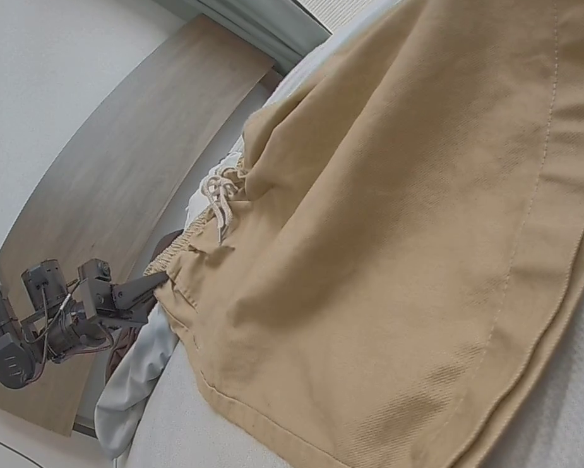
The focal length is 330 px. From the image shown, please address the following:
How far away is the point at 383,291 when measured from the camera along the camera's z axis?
5.77 inches

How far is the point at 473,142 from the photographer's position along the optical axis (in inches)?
5.16

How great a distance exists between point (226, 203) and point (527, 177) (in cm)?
33.3

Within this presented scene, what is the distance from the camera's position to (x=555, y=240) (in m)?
0.087

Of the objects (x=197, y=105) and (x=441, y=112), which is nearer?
(x=441, y=112)

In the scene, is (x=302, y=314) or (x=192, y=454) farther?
(x=192, y=454)

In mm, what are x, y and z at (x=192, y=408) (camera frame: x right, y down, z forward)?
(-103, 155, 289)

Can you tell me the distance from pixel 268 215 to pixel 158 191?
895 mm

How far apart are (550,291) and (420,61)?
117 millimetres

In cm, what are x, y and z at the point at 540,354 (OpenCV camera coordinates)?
(7.3, 3.4, 7.4)

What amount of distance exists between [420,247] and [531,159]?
61 mm

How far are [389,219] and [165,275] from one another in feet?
1.117

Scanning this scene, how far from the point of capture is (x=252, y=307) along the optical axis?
216 mm

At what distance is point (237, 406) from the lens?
21.0 cm

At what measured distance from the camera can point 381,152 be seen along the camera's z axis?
0.151 metres

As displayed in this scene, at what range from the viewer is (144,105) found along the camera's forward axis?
45.57 inches

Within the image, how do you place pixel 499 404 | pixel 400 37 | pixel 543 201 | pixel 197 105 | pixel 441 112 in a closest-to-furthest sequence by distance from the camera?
pixel 499 404 → pixel 543 201 → pixel 441 112 → pixel 400 37 → pixel 197 105

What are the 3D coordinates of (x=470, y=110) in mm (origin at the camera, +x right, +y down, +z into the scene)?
(77, -61, 136)

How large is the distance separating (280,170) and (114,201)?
0.930m

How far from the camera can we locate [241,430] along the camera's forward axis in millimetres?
200

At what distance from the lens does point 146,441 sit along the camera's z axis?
34.2cm

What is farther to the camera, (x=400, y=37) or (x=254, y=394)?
(x=254, y=394)

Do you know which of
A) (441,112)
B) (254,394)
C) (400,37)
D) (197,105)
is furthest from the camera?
(197,105)
